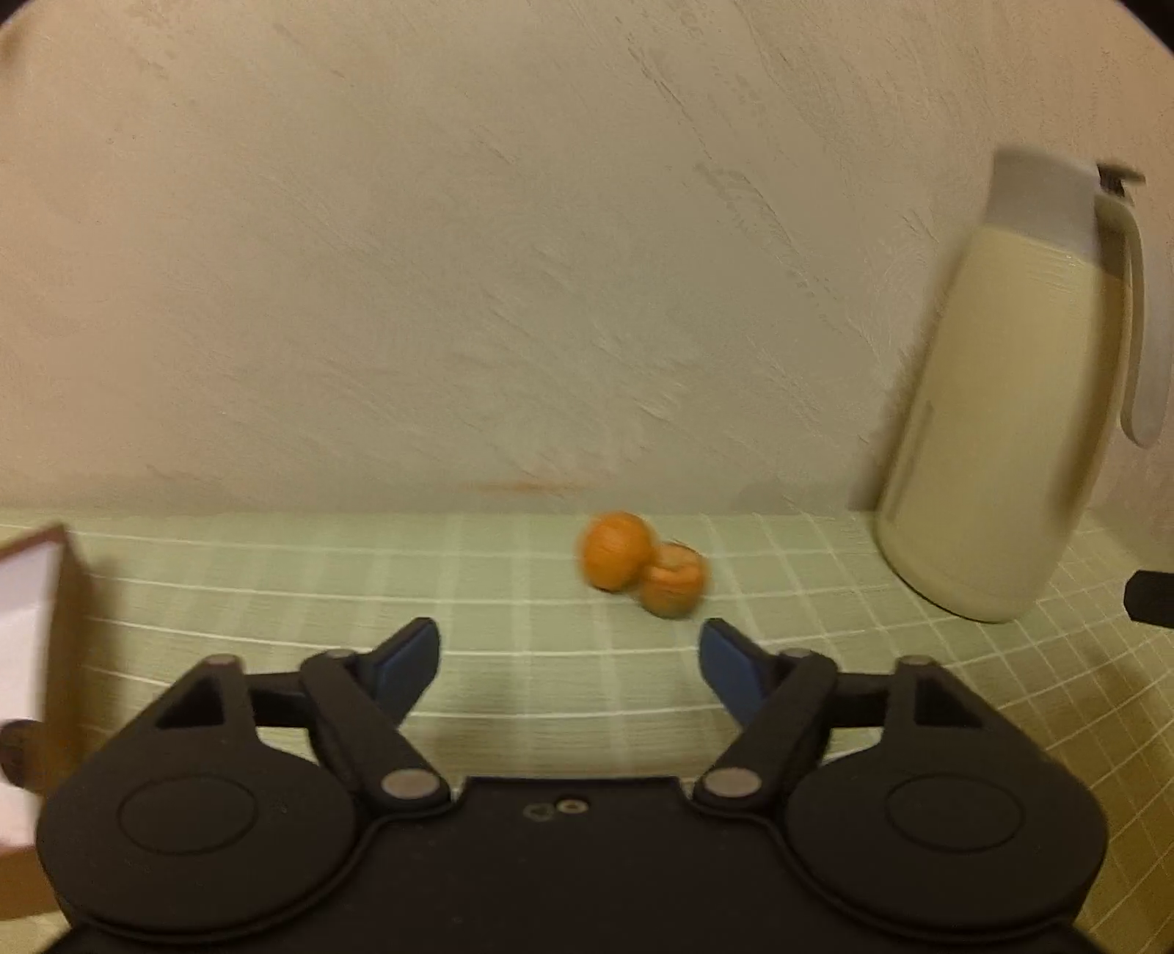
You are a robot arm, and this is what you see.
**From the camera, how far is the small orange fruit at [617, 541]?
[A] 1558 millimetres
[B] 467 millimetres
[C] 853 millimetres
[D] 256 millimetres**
D

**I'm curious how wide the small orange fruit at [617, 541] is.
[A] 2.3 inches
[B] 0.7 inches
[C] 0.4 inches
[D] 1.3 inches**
D

